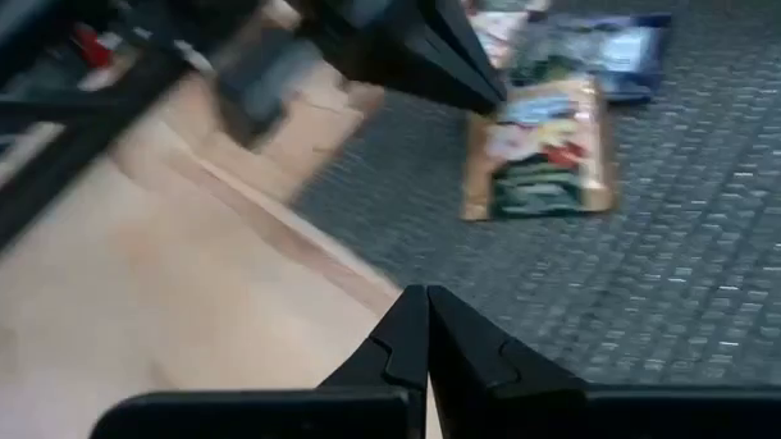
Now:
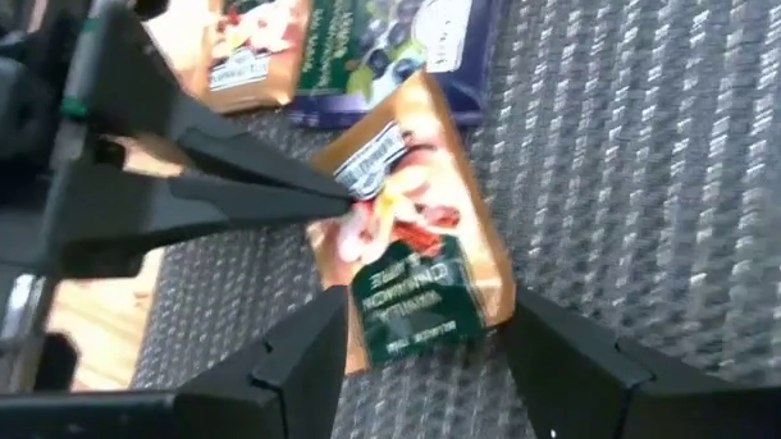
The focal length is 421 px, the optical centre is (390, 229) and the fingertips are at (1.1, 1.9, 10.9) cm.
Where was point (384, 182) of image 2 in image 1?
[545, 121]
